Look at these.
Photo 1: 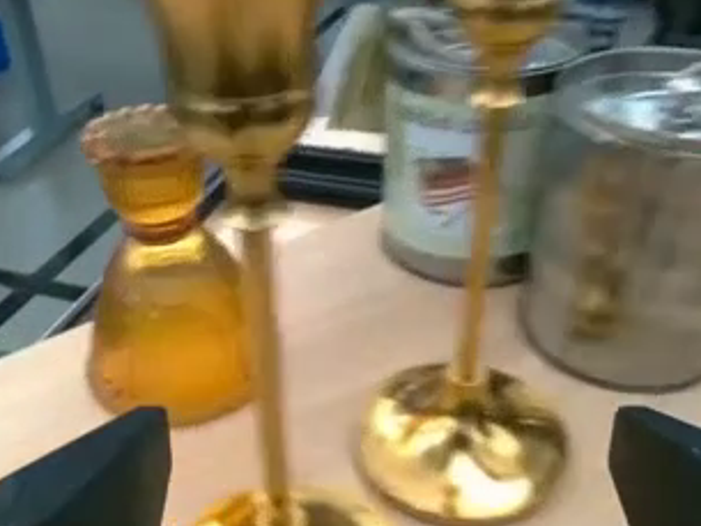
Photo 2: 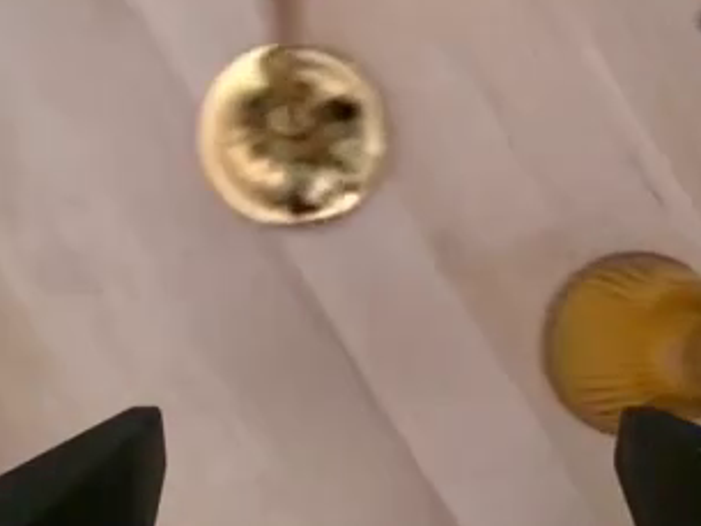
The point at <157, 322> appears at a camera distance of 10.9 inches.
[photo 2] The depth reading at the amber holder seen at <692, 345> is 8.4 inches.
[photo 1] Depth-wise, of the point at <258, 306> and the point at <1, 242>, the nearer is the point at <258, 306>.
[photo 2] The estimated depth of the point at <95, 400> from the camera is 10.7 inches.
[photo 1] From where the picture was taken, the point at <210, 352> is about 9.7 inches away.
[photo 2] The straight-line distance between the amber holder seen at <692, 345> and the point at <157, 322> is 7.1 inches.
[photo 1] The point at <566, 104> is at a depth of 9.5 inches.
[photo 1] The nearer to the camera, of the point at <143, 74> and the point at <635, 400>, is the point at <635, 400>.
